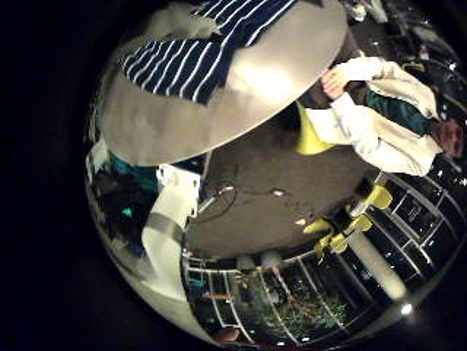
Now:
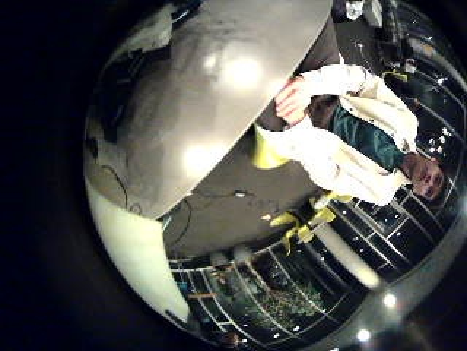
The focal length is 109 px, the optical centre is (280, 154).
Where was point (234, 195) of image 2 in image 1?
[272, 193]
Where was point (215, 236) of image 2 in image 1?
[247, 237]
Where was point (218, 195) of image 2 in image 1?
[256, 191]
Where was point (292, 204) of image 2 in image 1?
[328, 210]
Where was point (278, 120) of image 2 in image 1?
[323, 98]
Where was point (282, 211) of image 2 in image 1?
[317, 216]
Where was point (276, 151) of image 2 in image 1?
[320, 135]
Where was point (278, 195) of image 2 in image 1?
[314, 197]
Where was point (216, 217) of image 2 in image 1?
[252, 216]
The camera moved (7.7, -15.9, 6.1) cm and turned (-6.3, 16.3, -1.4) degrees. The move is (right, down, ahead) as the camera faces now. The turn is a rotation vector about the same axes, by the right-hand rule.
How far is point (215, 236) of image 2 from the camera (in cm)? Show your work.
Match in image 1: (247, 237)
Lens distortion: too large to triangulate
Estimated depth ≈ 145.2 cm
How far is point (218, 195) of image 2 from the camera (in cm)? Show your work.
Match in image 1: (256, 191)
Lens distortion: too large to triangulate
Estimated depth ≈ 108.3 cm
